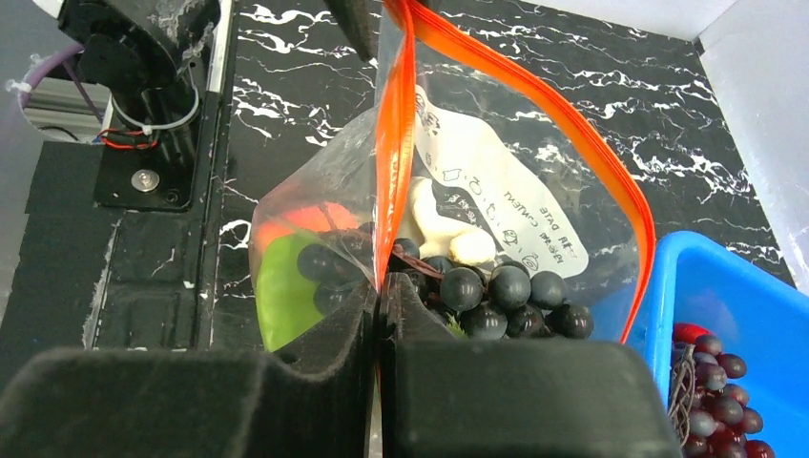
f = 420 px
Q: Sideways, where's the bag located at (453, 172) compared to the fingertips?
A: Right: 0.032 m
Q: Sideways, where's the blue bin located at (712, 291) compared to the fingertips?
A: Right: 0.278 m
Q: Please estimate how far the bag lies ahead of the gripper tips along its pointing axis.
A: 0.063 m
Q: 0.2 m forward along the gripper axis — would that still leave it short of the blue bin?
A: No
